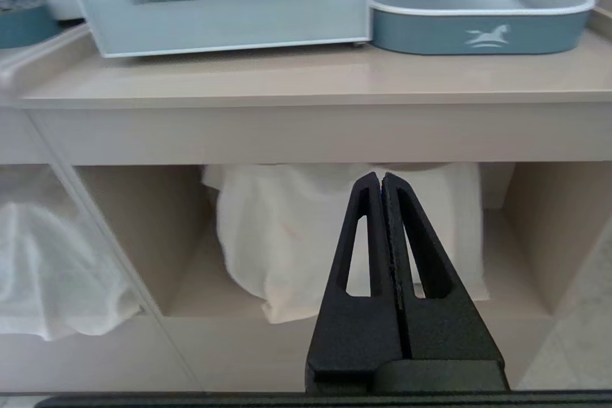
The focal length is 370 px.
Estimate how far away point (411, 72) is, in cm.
48.8
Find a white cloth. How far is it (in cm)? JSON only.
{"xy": [282, 200], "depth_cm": 68.2}
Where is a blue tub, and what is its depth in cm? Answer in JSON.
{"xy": [443, 27], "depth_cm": 51.1}
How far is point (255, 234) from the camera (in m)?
0.72
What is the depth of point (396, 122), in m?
0.46
